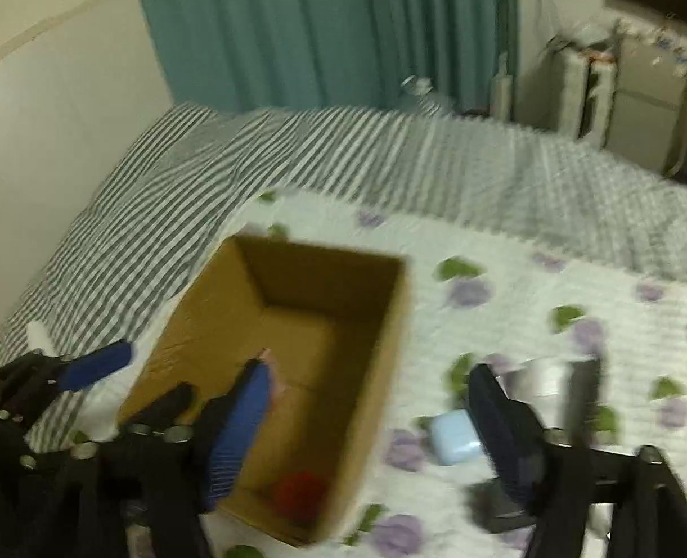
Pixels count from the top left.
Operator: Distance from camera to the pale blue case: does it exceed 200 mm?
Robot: yes
